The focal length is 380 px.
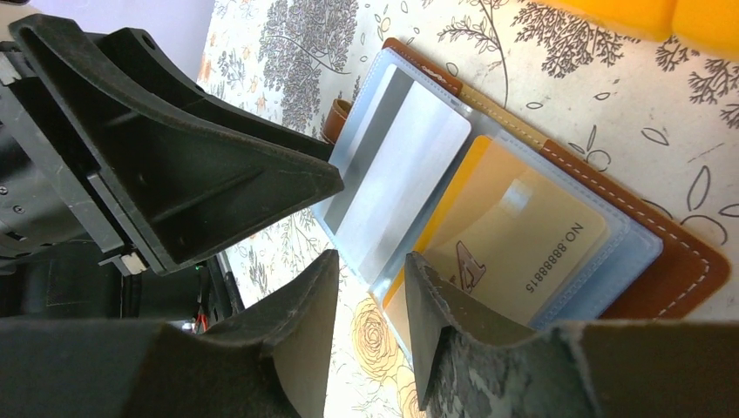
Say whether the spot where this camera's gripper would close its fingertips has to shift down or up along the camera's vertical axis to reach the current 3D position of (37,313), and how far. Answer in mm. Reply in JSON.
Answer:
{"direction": "down", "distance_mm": 54}

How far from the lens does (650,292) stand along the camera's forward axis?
9.6 cm

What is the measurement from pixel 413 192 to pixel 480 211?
3.3 centimetres

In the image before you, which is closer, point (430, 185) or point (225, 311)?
point (430, 185)

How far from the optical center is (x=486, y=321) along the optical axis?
78mm

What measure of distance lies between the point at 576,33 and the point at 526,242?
0.068 meters

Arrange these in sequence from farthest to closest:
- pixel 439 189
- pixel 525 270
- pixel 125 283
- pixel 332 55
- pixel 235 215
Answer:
pixel 125 283 → pixel 332 55 → pixel 235 215 → pixel 439 189 → pixel 525 270

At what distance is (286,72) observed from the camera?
283mm

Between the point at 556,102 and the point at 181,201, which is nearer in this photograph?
the point at 556,102

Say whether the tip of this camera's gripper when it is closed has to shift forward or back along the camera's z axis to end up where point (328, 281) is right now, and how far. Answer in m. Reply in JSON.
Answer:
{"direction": "back", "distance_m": 0.033}

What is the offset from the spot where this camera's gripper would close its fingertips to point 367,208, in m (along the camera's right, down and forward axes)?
(-0.002, -0.021, 0.027)

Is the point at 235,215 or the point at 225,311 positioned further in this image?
the point at 225,311

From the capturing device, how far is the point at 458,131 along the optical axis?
0.456 feet

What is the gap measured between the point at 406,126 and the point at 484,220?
0.180ft

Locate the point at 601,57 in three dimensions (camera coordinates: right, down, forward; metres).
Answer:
(0.069, -0.047, 0.112)

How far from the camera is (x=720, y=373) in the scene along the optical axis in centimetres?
3.1

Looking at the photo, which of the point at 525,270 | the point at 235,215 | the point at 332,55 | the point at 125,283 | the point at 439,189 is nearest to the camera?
the point at 525,270

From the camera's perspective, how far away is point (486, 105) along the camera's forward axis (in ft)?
0.464

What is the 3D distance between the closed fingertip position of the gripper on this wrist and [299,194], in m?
0.046

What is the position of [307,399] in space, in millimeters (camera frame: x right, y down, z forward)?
(-15, 41, 83)

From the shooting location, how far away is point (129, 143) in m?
0.144

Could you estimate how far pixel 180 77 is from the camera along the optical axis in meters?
0.188

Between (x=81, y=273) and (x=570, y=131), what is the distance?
0.346 metres

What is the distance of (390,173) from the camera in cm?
16.4

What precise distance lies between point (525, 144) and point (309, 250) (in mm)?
153

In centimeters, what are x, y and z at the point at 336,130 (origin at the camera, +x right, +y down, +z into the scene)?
(-2.0, -4.5, 20.5)

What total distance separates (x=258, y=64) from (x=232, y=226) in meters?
0.215
